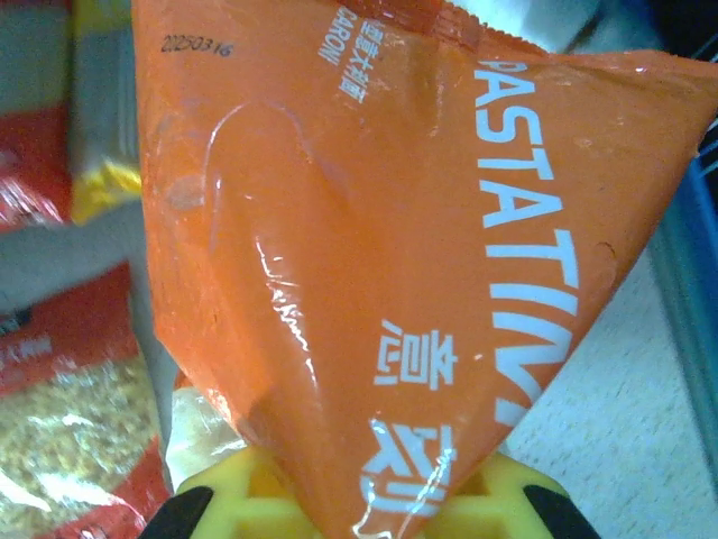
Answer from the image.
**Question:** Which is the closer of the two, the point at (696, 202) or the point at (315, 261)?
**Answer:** The point at (315, 261).

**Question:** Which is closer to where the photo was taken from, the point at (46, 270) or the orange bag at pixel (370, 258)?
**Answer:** The orange bag at pixel (370, 258).

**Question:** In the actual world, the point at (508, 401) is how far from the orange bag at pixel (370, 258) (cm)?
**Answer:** 2.9 cm.

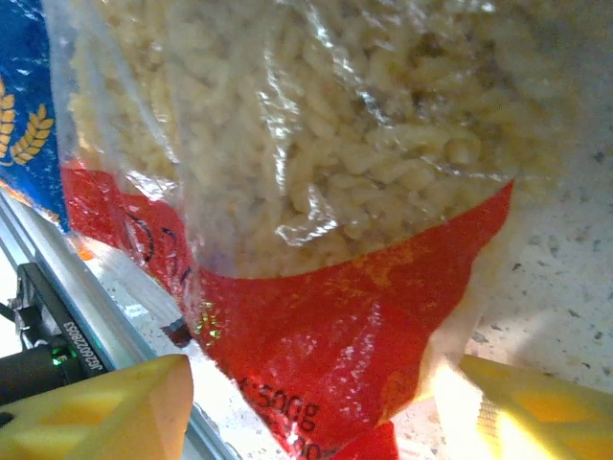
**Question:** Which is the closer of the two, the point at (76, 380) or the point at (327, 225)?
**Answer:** The point at (327, 225).

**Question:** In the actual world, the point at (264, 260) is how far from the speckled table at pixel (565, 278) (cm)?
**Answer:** 6.4 cm.

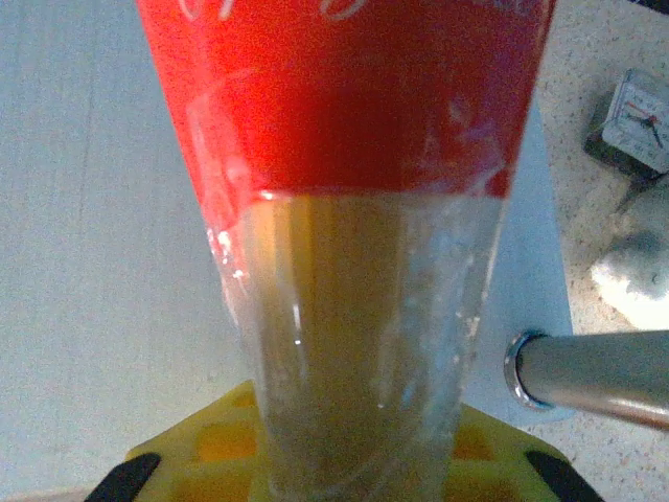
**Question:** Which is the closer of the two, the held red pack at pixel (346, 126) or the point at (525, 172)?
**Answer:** The held red pack at pixel (346, 126).

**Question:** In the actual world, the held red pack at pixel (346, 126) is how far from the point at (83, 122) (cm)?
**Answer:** 11.1 cm.

